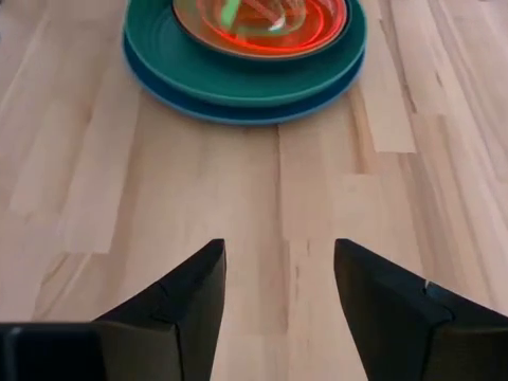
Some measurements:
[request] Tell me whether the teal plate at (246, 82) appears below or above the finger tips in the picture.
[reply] Above
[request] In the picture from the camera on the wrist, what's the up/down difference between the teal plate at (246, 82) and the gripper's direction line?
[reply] 3.9 cm up
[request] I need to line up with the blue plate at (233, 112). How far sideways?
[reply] 3.0 cm to the left
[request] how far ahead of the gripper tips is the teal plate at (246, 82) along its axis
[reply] 25.9 cm
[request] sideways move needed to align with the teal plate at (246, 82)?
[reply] 1.9 cm to the left
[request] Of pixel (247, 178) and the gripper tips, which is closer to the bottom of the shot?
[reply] The gripper tips
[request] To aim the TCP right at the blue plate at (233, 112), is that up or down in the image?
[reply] Up
